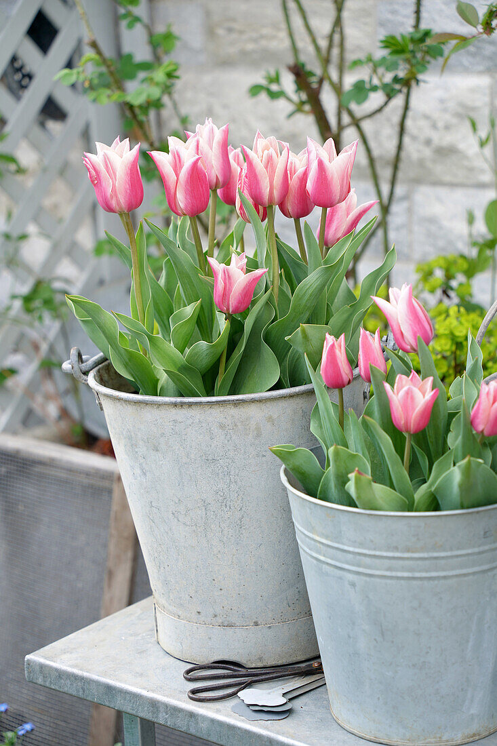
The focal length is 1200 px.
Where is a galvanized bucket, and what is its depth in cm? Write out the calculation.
Pixel: (215, 517)
Edge pixels: (186, 398), (253, 664)
Span in pixels = √((253 - 186)² + (664 - 398)²) = 274 px
Actual span ≈ 27.8 cm
Distance from the camera = focal length · actual span / span in pixels = 1200 · 27.8 / 274 = 121.8 cm
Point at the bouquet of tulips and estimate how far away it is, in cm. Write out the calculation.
Pixel: (230, 285)
Edge pixels: (112, 362), (356, 147)
Span in pixels = √((356 - 112)² + (362 - 147)²) = 325 px
Actual span ≈ 32.9 cm
Distance from the camera = focal length · actual span / span in pixels = 1200 · 32.9 / 325 = 121.5 cm
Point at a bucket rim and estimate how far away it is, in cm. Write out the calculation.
Pixel: (193, 398)
Edge pixels: (90, 387), (365, 385)
Span in pixels = √((365 - 90)² + (387 - 385)²) = 275 px
Actual span ≈ 26.9 cm
Distance from the camera = focal length · actual span / span in pixels = 1200 · 26.9 / 275 = 117.4 cm
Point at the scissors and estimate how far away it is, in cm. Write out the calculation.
Pixel: (238, 678)
Edge pixels: (186, 679), (321, 666)
Span in pixels = √((321 - 186)² + (679 - 666)²) = 136 px
Actual span ≈ 14.1 cm
Distance from the camera = focal length · actual span / span in pixels = 1200 · 14.1 / 136 = 124.4 cm
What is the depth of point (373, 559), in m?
1.058
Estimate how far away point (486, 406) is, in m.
1.027
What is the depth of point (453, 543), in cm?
104.2
